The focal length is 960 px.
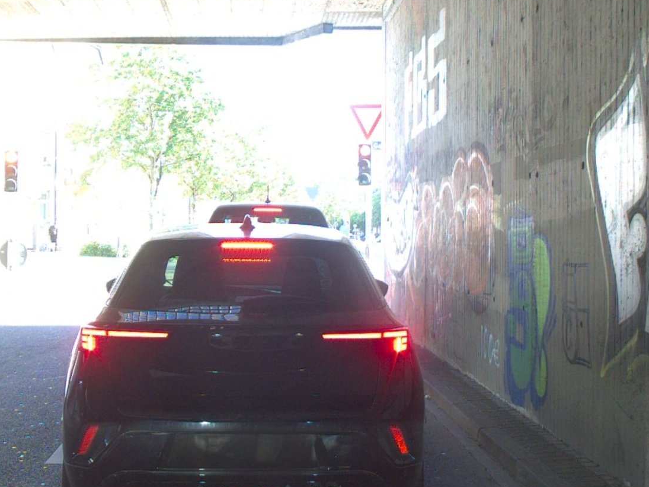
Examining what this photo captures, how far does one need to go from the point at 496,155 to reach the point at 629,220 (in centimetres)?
303

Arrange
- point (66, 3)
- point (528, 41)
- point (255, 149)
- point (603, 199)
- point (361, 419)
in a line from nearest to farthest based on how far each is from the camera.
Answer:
1. point (361, 419)
2. point (603, 199)
3. point (528, 41)
4. point (66, 3)
5. point (255, 149)

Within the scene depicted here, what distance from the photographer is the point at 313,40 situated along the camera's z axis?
16863mm

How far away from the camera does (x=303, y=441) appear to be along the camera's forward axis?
4204 mm

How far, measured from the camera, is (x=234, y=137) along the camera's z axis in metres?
77.7

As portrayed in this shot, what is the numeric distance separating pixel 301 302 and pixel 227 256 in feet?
1.71

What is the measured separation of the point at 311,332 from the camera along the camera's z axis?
4310mm

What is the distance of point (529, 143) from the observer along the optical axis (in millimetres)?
7722

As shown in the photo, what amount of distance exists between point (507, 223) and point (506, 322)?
0.82 metres

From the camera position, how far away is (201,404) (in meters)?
4.23

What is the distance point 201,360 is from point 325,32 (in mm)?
12893

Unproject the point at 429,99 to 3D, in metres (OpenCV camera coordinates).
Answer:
(1.31, -1.71, 12.04)

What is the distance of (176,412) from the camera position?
4.22 meters

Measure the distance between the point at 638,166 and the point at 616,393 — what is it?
1332 mm

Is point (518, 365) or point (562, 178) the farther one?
point (518, 365)

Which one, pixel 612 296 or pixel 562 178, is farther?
pixel 562 178

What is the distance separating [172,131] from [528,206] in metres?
50.5

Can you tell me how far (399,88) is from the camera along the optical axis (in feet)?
47.6

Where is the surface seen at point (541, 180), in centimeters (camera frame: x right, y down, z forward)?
(165, -46, 736)

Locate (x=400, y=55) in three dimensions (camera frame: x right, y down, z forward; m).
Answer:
(1.15, -2.68, 14.36)

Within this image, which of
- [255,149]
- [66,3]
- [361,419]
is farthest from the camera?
[255,149]

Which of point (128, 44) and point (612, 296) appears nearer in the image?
point (612, 296)

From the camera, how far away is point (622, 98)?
5790 mm
